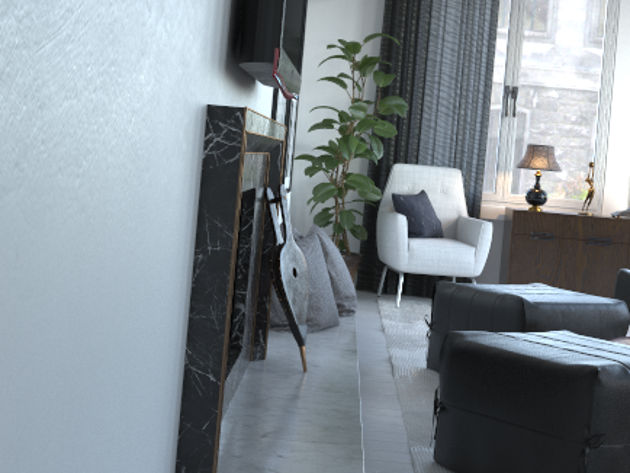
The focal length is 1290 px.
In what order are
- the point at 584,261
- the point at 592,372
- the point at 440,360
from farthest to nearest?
the point at 584,261
the point at 440,360
the point at 592,372

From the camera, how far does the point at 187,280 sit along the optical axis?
251 cm

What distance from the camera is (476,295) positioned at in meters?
4.98

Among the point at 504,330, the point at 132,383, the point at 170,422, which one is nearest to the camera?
the point at 132,383

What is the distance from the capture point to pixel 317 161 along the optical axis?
763cm

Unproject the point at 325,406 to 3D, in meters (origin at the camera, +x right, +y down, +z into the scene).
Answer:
(0.03, 0.46, 3.55)

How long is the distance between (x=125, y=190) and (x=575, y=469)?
1.90 metres

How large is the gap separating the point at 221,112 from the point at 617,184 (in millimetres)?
5962

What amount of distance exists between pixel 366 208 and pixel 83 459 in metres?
6.54

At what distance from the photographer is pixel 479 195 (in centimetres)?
802

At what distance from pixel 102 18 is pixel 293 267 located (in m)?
2.70

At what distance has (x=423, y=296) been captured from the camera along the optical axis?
806 cm

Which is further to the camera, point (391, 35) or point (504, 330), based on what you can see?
point (391, 35)

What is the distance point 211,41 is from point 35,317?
1.35m

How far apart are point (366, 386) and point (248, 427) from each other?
163cm

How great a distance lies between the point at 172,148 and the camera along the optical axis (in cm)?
210

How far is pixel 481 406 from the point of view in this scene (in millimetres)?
3468

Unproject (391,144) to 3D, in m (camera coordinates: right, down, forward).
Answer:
(0.47, -0.58, 7.99)

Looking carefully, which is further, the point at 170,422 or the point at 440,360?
the point at 440,360

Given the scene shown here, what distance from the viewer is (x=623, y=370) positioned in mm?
3296

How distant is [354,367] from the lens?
4.24m

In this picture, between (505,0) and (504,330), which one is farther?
(505,0)

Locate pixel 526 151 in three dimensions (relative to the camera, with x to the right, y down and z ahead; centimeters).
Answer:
(128, -52, 780)
